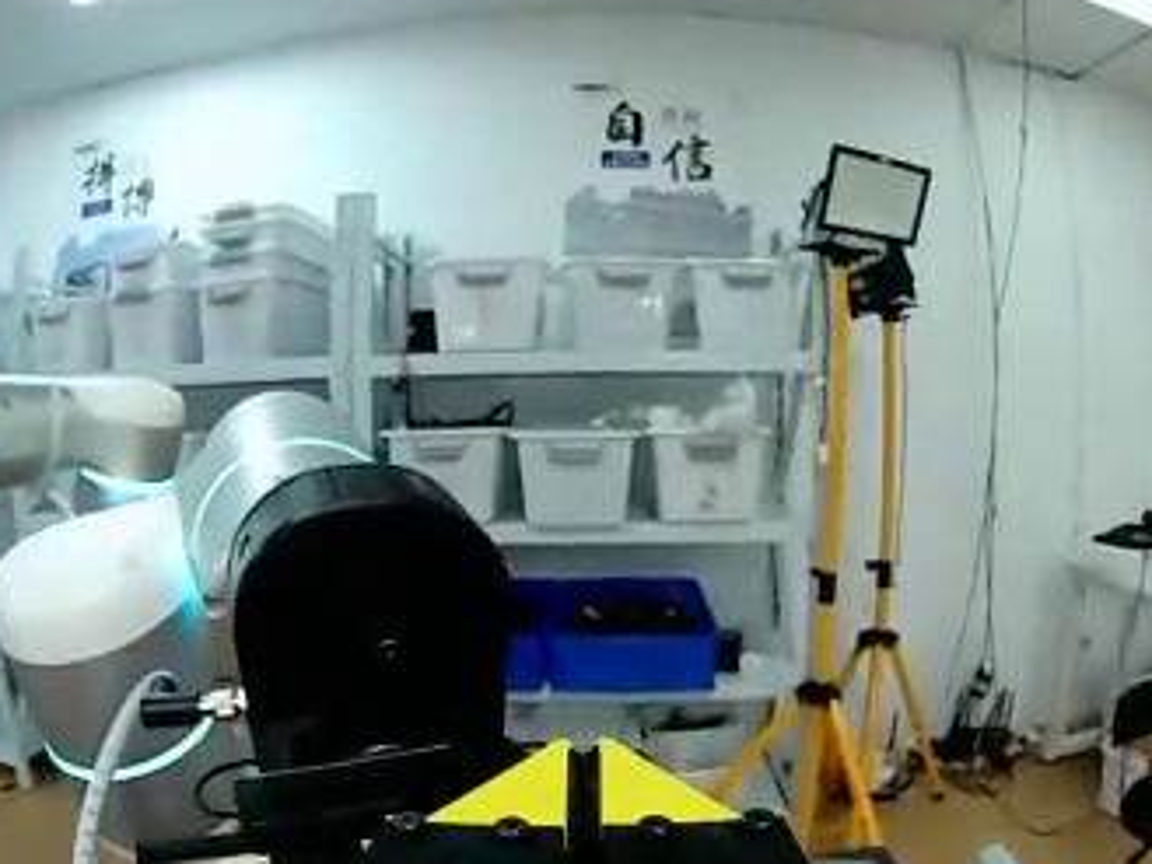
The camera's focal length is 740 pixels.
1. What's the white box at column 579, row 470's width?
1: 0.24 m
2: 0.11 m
1
